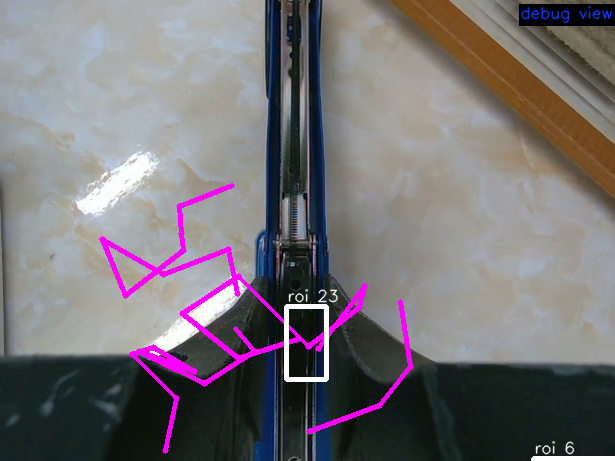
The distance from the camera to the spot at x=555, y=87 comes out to 20.4cm.
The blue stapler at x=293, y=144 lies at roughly 14.9cm from the camera.
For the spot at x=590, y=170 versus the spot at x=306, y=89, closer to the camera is the spot at x=306, y=89.
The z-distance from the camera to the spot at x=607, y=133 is 20.0cm.
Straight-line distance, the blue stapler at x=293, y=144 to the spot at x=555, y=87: 15.8cm.
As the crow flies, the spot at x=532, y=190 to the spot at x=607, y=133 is 4.9cm.
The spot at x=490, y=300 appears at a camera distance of 19.4cm.
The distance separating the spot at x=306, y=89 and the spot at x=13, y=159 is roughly 15.1cm.
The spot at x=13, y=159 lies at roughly 18.5cm from the camera.
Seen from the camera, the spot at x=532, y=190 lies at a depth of 20.4cm.
